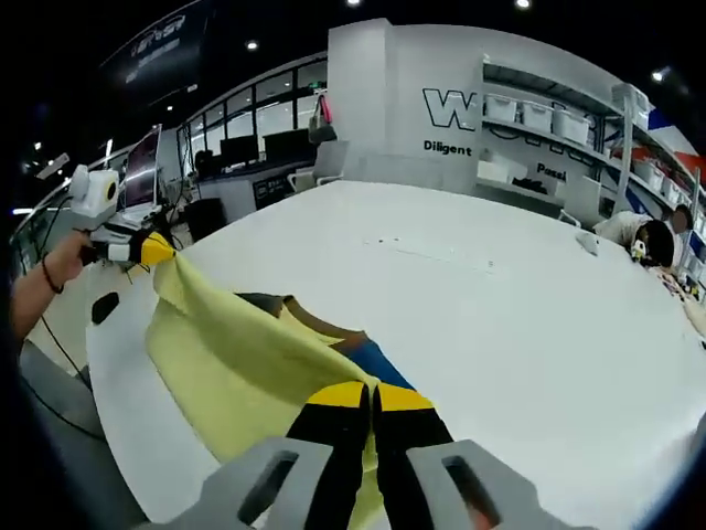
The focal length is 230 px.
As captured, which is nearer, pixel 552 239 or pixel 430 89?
pixel 552 239

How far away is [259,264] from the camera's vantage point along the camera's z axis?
1.338 ft

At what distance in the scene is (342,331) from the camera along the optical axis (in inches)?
10.53

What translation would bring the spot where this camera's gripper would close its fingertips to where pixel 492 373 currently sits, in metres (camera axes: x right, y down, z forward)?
(0.125, 0.051, 0.081)

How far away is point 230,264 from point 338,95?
255.1 centimetres

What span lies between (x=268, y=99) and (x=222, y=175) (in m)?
2.13

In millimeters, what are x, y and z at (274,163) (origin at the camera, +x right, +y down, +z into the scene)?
(-1031, -1252, 2255)

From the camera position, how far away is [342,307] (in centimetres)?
30.8

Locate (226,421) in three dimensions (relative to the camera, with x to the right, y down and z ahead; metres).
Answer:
(-0.120, 0.125, 0.145)

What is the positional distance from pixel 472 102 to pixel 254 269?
2604 millimetres

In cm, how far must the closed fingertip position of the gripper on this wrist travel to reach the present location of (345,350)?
11.9

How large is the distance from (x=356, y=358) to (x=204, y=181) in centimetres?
275.4

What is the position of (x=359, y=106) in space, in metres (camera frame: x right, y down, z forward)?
(-0.075, -1.819, 2.029)

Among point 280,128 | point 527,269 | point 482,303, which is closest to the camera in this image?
point 482,303

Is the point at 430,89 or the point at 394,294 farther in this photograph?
the point at 430,89

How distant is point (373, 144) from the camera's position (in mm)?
2227

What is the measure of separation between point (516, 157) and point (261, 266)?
259.2 cm

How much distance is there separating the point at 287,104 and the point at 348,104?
164.8cm

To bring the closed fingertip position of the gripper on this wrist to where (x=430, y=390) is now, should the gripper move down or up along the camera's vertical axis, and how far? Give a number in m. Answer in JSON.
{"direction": "down", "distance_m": 0.056}

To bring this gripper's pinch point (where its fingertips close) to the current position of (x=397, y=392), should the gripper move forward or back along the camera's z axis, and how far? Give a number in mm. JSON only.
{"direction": "back", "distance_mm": 32}

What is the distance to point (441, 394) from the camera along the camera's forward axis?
0.20 metres

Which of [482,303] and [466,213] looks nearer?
[482,303]

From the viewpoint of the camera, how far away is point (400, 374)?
217mm

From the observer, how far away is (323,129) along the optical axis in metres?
2.14

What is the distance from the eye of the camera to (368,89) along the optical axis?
1.89 metres

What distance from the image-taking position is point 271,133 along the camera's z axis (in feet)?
10.62

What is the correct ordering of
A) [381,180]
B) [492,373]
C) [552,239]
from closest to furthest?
[492,373]
[552,239]
[381,180]
